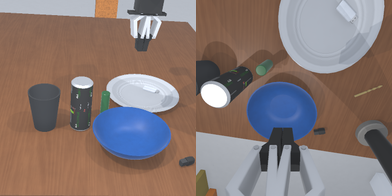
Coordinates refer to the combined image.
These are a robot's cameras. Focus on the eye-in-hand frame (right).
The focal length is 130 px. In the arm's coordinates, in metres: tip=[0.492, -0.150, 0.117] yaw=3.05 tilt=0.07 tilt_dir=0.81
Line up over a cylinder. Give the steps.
Cylinder: at (264, 67)
Spot straight below the gripper: (290, 85)
Offset right in the picture: about -0.053 m
Offset up in the picture: about 0.049 m
Picture right, in the arm's axes = (cos(yaw), sin(yaw)) = (cos(3.05), sin(3.05)) = (-0.996, 0.091)
Picture up, in the arm's axes = (-sin(yaw), cos(yaw)) = (-0.091, -0.996)
Move = offset right * picture right + offset up * picture up = -0.053 * (-0.996, 0.091) + 0.049 * (-0.091, -0.996) = (0.048, -0.054) m
New position = tip + move = (0.492, -0.150) + (0.048, -0.054) = (0.540, -0.204) m
Length of the move = sqrt(0.048^2 + (-0.054)^2) = 0.072 m
Lined up to begin with (within 0.02 m)? 0.072 >= 0.02, so no
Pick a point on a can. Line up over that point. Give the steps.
Can: at (226, 87)
Spot straight below the gripper: (290, 85)
Offset right in the picture: about -0.110 m
Offset up in the picture: about 0.024 m
Picture right, in the arm's axes = (cos(yaw), sin(yaw)) = (cos(3.05), sin(3.05)) = (-0.996, 0.091)
Picture up, in the arm's axes = (-sin(yaw), cos(yaw)) = (-0.091, -0.996)
Move = offset right * picture right + offset up * picture up = -0.110 * (-0.996, 0.091) + 0.024 * (-0.091, -0.996) = (0.107, -0.034) m
New position = tip + move = (0.492, -0.150) + (0.107, -0.034) = (0.599, -0.184) m
Length of the move = sqrt(0.107^2 + (-0.034)^2) = 0.112 m
Lined up to begin with (within 0.02 m)? 0.112 >= 0.02, so no
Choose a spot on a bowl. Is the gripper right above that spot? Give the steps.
Bowl: at (281, 109)
Spot straight below the gripper: (290, 85)
Offset right in the picture: about -0.030 m
Offset up in the picture: about -0.090 m
Picture right, in the arm's axes = (cos(yaw), sin(yaw)) = (cos(3.05), sin(3.05)) = (-0.996, 0.091)
Picture up, in the arm's axes = (-sin(yaw), cos(yaw)) = (-0.091, -0.996)
Move = offset right * picture right + offset up * picture up = -0.030 * (-0.996, 0.091) + (-0.090) * (-0.091, -0.996) = (0.038, 0.087) m
New position = tip + move = (0.492, -0.150) + (0.038, 0.087) = (0.530, -0.063) m
Length of the move = sqrt(0.038^2 + 0.087^2) = 0.095 m
Lined up (within 0.02 m)? 0.095 >= 0.02, so no
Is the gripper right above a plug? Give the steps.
Plug: at (319, 131)
Spot straight below the gripper: (290, 85)
Offset right in the picture: about 0.089 m
Offset up in the picture: about -0.157 m
Picture right, in the arm's axes = (cos(yaw), sin(yaw)) = (cos(3.05), sin(3.05)) = (-0.996, 0.091)
Picture up, in the arm's axes = (-sin(yaw), cos(yaw)) = (-0.091, -0.996)
Move = offset right * picture right + offset up * picture up = 0.089 * (-0.996, 0.091) + (-0.157) * (-0.091, -0.996) = (-0.074, 0.164) m
New position = tip + move = (0.492, -0.150) + (-0.074, 0.164) = (0.418, 0.014) m
Length of the move = sqrt((-0.074)^2 + 0.164^2) = 0.180 m
Lined up (within 0.02 m)? 0.180 >= 0.02, so no
